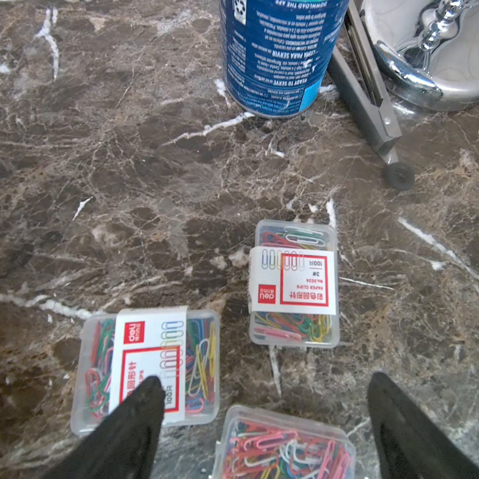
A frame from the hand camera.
**Closer to the TCP: the clip box seen at (283, 444) or the chrome hook stand seen at (440, 62)?**
clip box

**I need to know whether the blue-labelled can seen at (278, 54) is less than 40 cm from the hand's fingertips.**
Yes.

